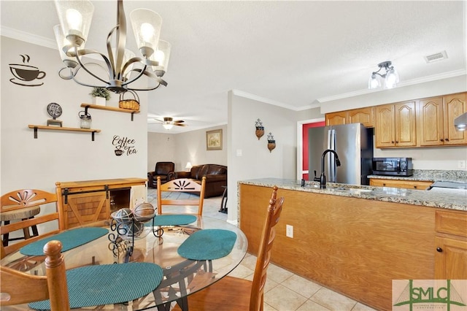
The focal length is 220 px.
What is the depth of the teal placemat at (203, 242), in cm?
123.8
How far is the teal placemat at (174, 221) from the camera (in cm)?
170.8
